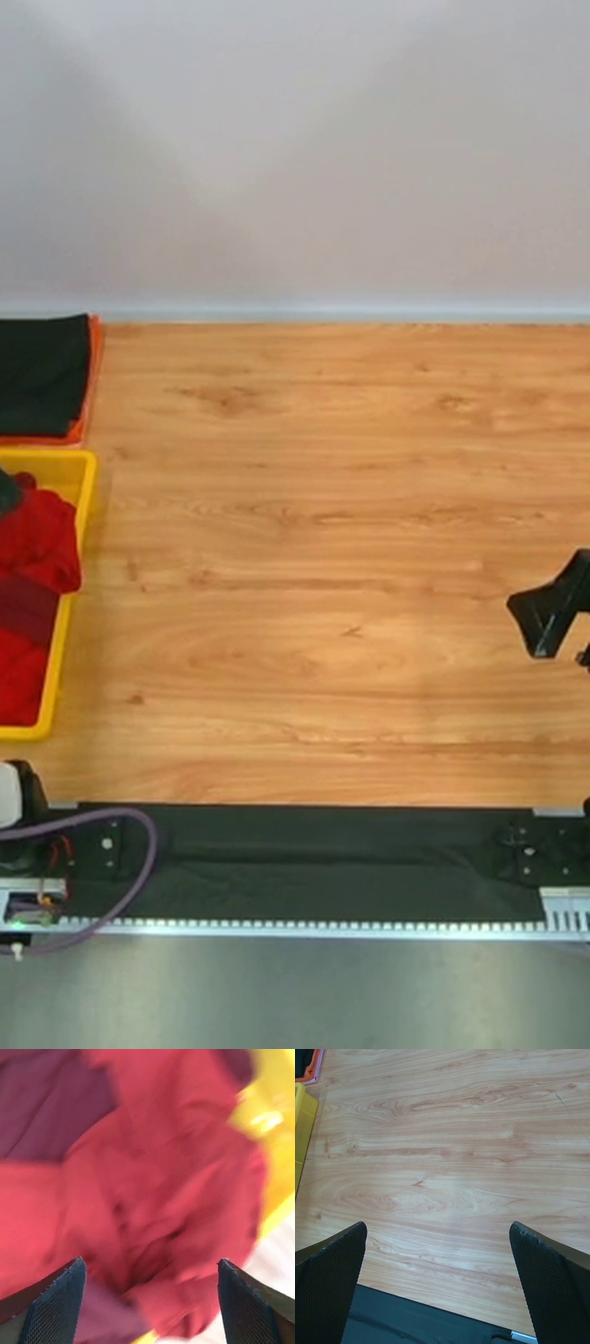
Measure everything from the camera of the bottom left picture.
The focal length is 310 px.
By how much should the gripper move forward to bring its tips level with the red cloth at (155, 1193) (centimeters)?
around 7.0 cm
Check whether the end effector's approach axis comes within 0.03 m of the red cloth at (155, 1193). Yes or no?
yes
